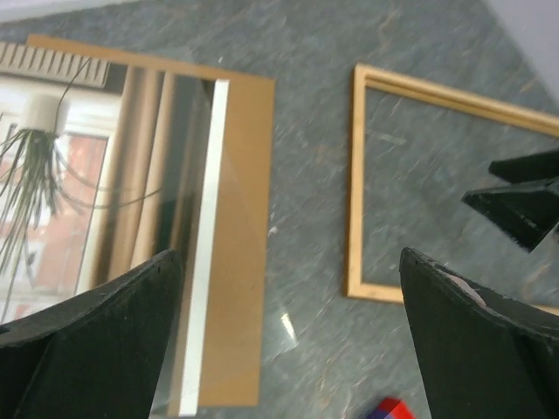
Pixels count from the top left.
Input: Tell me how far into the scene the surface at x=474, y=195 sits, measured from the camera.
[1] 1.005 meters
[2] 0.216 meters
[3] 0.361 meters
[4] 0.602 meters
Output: [3]
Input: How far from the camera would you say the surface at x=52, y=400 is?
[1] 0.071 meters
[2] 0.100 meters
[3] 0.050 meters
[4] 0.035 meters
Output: [1]
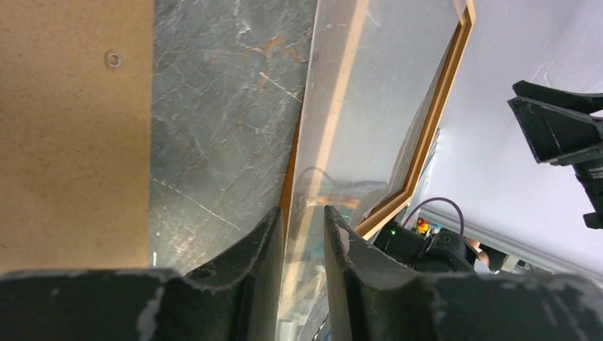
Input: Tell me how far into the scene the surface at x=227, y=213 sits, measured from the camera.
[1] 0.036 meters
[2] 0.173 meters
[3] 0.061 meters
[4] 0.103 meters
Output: [2]
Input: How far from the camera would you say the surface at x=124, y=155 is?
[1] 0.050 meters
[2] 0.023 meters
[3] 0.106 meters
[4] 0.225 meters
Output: [3]
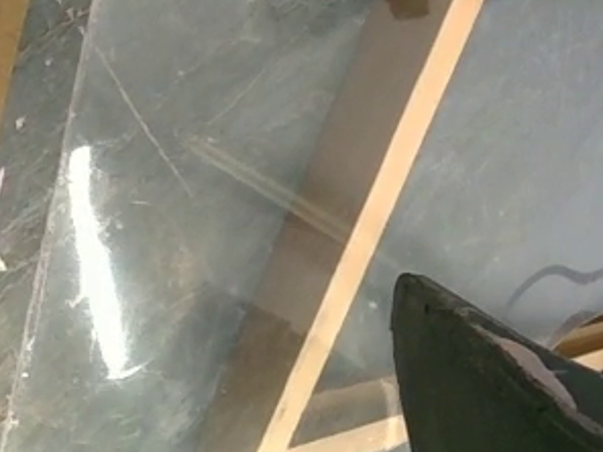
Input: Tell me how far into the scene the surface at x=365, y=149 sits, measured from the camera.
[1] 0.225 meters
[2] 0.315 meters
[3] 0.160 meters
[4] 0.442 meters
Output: [1]
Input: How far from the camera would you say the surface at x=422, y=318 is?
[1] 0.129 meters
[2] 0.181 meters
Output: [1]
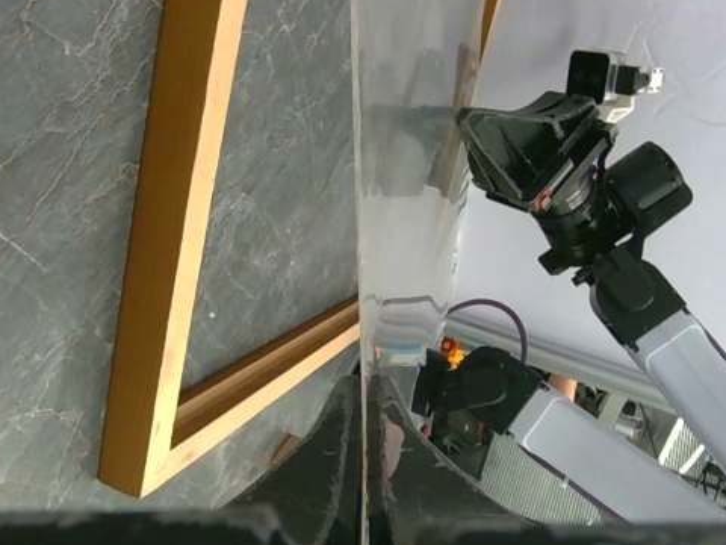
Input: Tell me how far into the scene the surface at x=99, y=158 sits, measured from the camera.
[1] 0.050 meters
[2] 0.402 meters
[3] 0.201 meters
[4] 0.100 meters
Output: [3]
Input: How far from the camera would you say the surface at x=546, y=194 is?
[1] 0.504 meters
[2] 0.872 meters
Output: [1]
